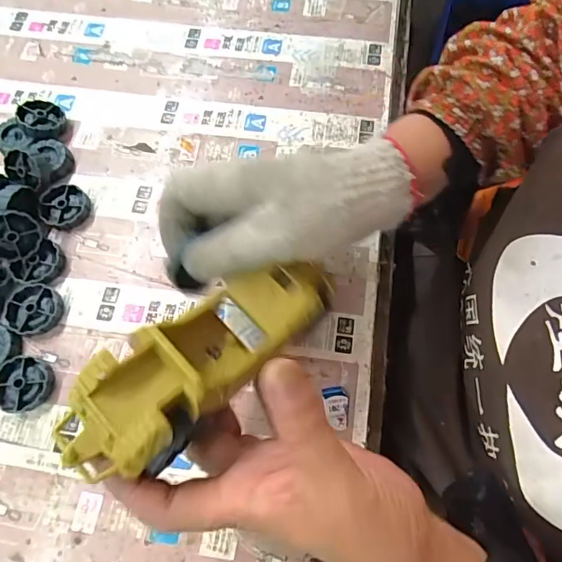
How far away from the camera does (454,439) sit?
384mm

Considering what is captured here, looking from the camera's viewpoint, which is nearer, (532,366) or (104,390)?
(104,390)

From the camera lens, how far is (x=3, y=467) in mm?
349

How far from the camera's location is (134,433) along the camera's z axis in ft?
0.709

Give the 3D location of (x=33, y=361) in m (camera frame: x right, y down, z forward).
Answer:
(-0.183, 0.057, 0.360)

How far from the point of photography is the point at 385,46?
1.429 ft

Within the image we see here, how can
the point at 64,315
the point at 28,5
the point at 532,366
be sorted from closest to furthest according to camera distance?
the point at 532,366 → the point at 64,315 → the point at 28,5

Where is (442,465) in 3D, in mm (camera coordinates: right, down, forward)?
(134, 150, 381)

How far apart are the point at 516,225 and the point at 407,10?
341 millimetres

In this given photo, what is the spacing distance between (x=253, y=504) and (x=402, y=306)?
0.232 metres

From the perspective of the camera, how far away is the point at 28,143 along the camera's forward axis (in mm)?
417

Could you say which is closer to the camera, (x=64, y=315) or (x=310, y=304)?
(x=310, y=304)

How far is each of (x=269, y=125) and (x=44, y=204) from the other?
209mm

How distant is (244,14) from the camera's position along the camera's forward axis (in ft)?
1.502

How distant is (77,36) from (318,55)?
25.3 cm

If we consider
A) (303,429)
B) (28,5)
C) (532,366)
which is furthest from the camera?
(28,5)

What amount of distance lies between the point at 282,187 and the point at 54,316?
222 mm

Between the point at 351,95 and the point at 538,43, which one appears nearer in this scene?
the point at 538,43

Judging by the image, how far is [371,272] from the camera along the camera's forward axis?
37.2 cm

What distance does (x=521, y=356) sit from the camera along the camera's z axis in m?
0.281

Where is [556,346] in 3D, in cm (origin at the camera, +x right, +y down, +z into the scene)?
(16.3, 3.7, 26.0)

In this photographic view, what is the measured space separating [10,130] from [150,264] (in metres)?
0.192

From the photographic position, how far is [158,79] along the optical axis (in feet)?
1.459
